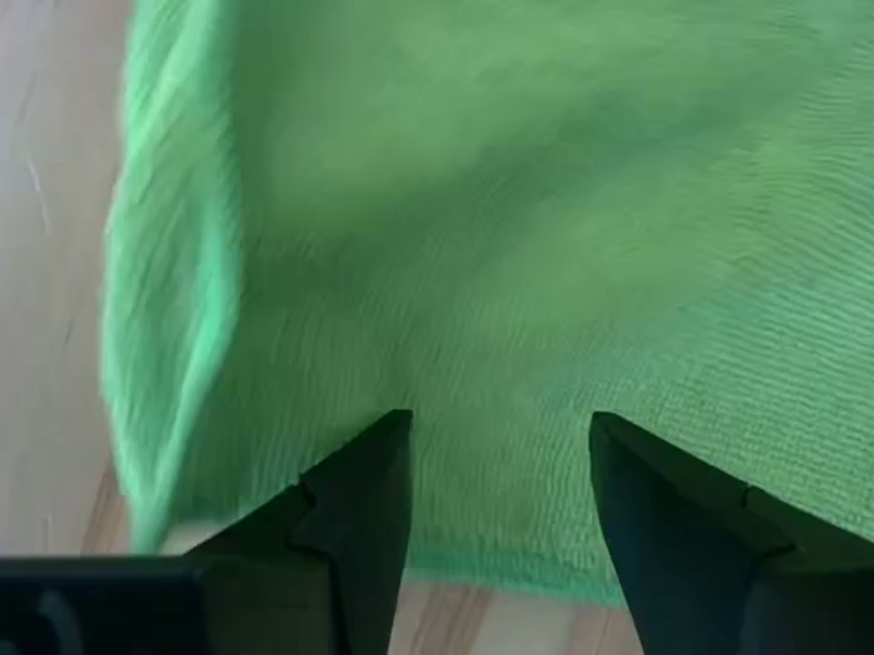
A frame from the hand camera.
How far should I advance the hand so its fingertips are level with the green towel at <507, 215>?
approximately 0.026 meters
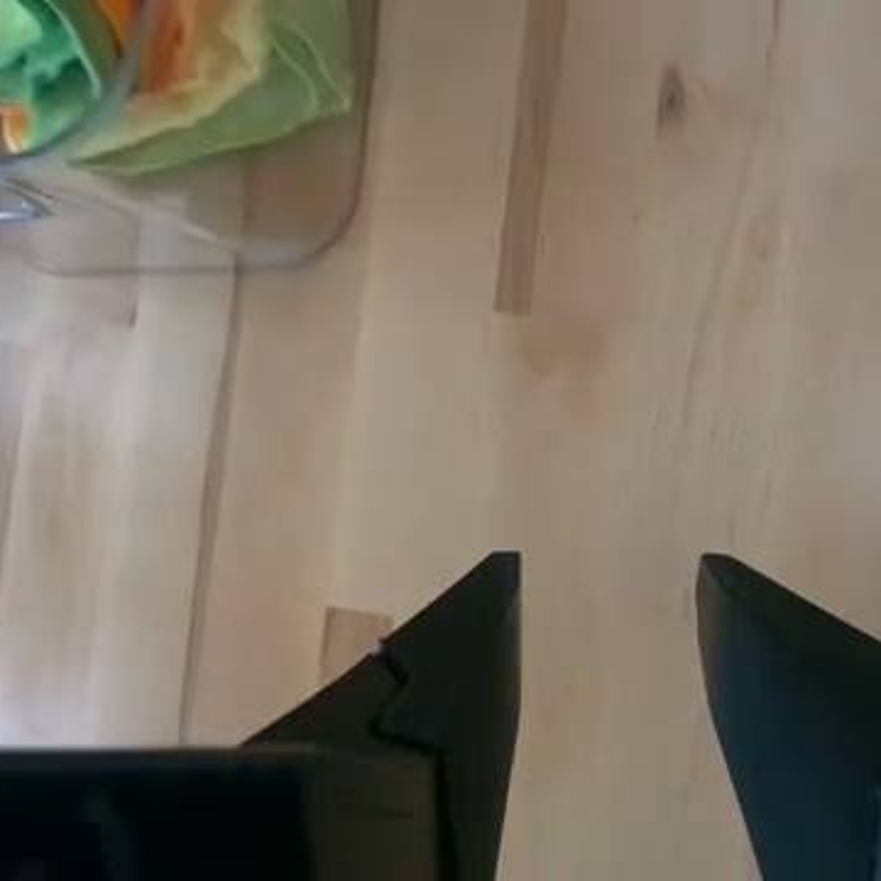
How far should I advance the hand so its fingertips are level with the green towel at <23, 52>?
approximately 0.144 meters
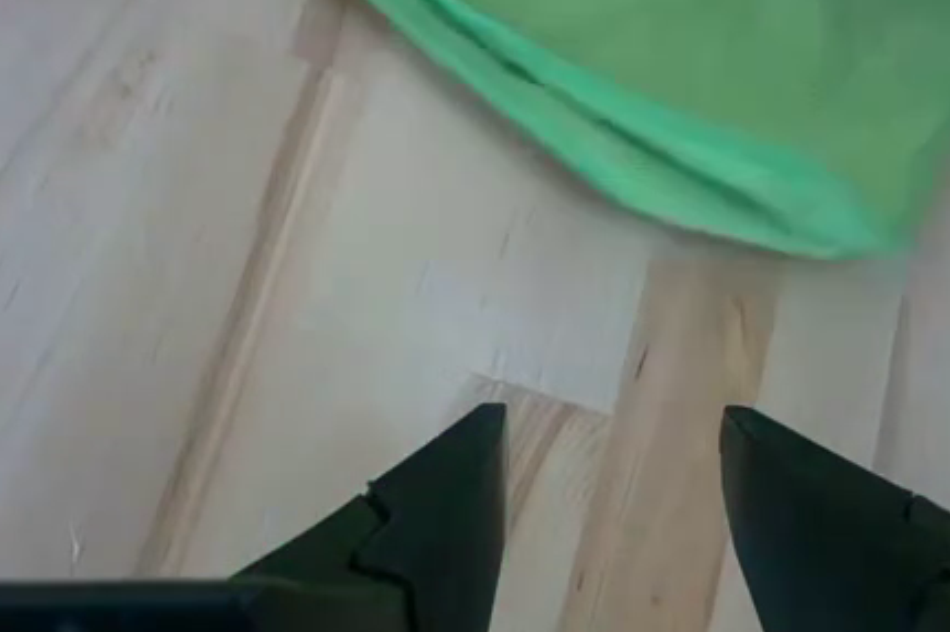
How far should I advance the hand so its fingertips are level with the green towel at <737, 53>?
approximately 0.140 meters
